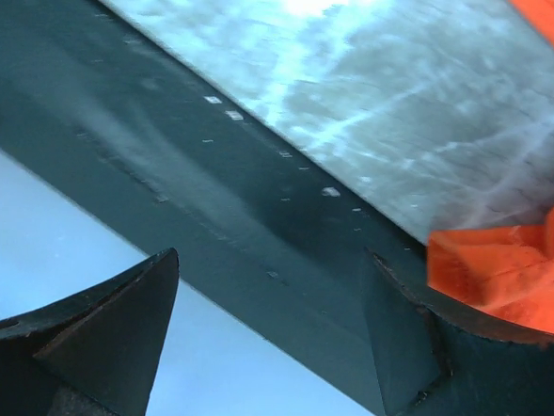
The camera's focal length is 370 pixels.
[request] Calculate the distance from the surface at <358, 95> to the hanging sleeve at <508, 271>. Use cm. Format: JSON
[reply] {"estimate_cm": 8.3}
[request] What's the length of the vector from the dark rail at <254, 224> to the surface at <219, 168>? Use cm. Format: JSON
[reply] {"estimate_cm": 3.2}
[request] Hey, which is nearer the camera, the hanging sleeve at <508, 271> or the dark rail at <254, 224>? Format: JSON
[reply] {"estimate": "hanging sleeve"}
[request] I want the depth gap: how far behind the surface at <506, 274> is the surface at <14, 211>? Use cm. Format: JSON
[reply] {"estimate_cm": 13.2}
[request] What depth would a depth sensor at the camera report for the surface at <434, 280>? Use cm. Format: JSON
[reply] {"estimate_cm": 15.1}
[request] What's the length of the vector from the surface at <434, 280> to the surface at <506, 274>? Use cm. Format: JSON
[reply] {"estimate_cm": 2.7}
